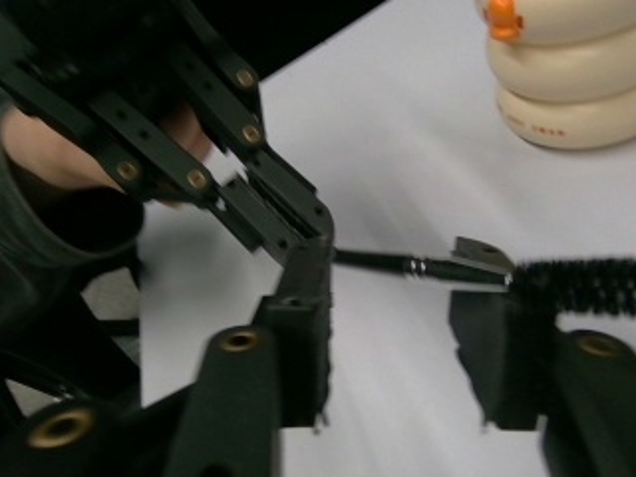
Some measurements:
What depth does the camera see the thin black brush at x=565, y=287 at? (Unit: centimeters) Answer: It's 7 cm away.
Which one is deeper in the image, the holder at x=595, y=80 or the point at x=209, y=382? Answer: The holder at x=595, y=80, I'd say.
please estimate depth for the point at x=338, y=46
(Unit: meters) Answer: That's 0.46 m.
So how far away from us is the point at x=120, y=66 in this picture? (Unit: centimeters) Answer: It's about 16 cm away.
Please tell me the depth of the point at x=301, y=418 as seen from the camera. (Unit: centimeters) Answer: The depth is 8 cm.
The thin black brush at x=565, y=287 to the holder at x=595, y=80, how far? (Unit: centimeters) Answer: My estimate is 17 cm.
